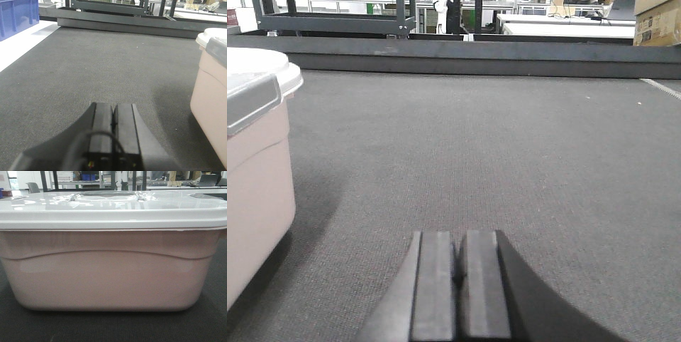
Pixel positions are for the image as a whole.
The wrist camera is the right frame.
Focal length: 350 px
How much distance separates the camera from the cardboard box @ column 658, row 21?
=> 97.4 cm
Q: distance between the cardboard box @ column 658, row 21 and the point at column 617, row 269?
=> 92.6 cm
what depth is the point at column 669, row 66 at
=> 89.1 cm
Taking depth into account, what's the distance between the point at column 534, row 125 and the point at column 666, row 13?
=> 63.2 cm
From the camera, how far is the point at column 644, row 184?
=> 42.6 cm
What distance is the point at column 534, row 125 from the camera at?
=> 59.9 cm
Depth order question: does the point at column 344, row 98 come after the point at column 641, row 259 going away from the camera? True or false?
=> True
